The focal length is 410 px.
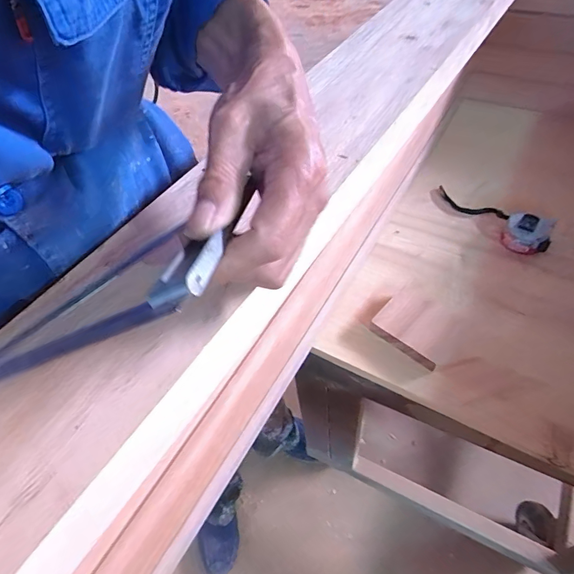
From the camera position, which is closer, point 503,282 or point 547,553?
point 503,282

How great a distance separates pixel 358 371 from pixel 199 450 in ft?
0.817

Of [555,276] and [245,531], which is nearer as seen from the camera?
[555,276]

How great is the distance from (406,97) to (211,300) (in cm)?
26.7

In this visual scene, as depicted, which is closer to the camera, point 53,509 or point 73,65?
point 53,509

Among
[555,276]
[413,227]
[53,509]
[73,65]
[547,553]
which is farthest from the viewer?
[547,553]

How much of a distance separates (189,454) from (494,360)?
413 millimetres

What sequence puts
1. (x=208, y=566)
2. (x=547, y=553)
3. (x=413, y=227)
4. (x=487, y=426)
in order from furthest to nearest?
(x=208, y=566) > (x=547, y=553) > (x=413, y=227) > (x=487, y=426)

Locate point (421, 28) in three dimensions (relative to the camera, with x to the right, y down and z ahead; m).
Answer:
(0.147, -0.282, 0.445)

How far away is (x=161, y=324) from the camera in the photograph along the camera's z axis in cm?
24.7

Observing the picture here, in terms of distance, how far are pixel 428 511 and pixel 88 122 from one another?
89.2cm

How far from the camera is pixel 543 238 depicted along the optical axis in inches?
21.80

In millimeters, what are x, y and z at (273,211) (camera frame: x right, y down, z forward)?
(-6, -34, 182)

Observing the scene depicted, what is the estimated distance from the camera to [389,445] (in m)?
1.091

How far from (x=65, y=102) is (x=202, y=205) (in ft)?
0.378

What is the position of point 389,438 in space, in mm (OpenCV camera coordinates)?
(275, 404, 1089)

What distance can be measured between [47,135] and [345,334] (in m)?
0.400

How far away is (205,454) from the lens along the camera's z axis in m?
0.339

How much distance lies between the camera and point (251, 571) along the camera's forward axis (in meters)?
0.942

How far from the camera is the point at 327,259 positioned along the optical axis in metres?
0.428

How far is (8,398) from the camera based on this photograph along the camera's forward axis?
22.1 cm

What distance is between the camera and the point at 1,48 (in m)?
0.173

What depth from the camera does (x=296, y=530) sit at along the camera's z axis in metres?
0.987
